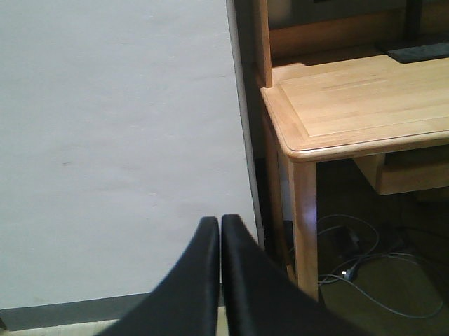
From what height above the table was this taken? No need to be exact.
288 mm
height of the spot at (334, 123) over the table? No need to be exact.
0 mm
